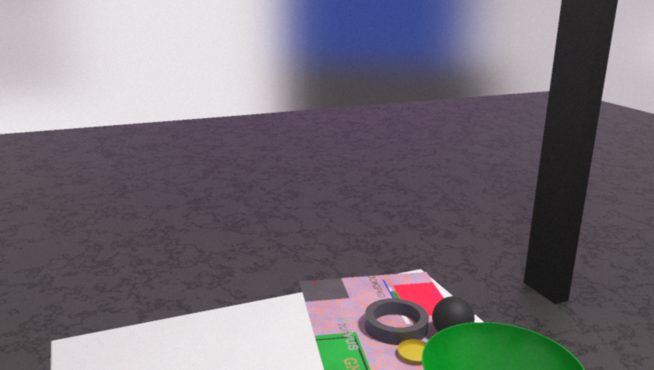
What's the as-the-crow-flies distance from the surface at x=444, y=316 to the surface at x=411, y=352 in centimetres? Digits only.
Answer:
7.5
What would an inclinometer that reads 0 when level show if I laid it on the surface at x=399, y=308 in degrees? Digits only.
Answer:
90
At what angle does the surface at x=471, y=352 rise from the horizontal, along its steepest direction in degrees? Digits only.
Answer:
58
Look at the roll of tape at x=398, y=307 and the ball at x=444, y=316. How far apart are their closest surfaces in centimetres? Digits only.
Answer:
0.6
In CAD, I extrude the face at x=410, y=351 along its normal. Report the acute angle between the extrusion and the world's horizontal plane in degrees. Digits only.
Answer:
90
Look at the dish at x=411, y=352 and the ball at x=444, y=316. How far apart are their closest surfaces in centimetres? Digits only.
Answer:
2.8
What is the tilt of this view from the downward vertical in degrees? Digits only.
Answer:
70
